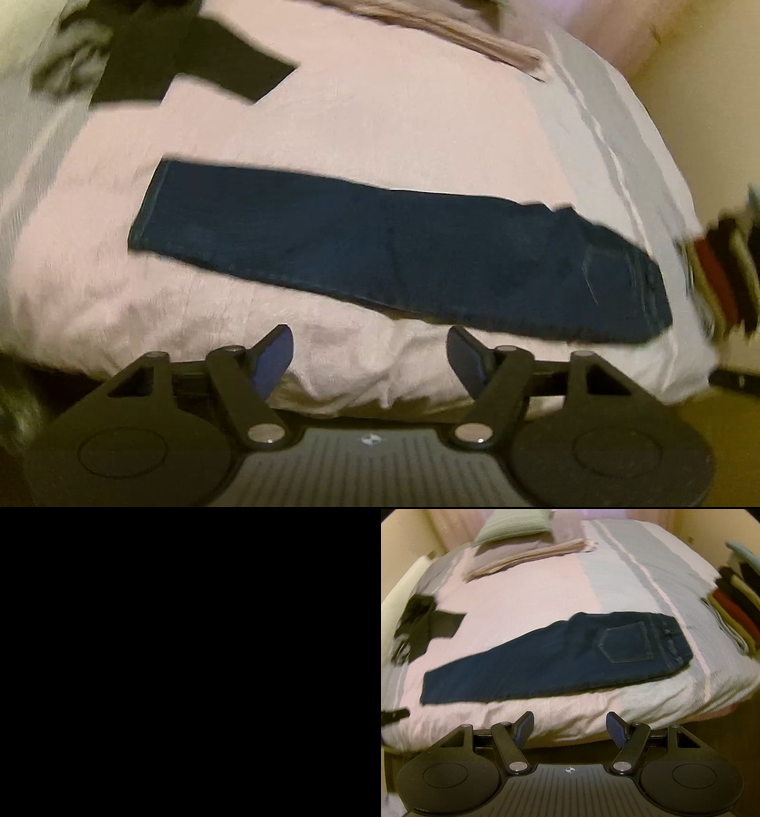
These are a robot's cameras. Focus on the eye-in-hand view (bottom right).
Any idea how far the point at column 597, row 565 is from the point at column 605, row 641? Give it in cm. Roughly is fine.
The point at column 597, row 565 and the point at column 605, row 641 sit about 45 cm from each other.
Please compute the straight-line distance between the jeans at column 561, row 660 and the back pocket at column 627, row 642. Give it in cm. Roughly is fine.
The real-world distance between the jeans at column 561, row 660 and the back pocket at column 627, row 642 is approximately 18 cm.
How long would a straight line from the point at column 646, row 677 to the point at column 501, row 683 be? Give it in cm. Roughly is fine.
Going straight from the point at column 646, row 677 to the point at column 501, row 683 covers 36 cm.
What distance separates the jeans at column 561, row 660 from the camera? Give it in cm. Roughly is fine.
The estimated depth of the jeans at column 561, row 660 from the camera is 44 cm.
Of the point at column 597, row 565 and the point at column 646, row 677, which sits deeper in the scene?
Given the point at column 597, row 565 and the point at column 646, row 677, the farther one from the lens is the point at column 597, row 565.
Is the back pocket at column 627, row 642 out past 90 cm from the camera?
No.
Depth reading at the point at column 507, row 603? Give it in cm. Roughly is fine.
The depth of the point at column 507, row 603 is 65 cm.
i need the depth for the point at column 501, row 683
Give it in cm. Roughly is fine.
By my estimate, the point at column 501, row 683 is 43 cm from the camera.
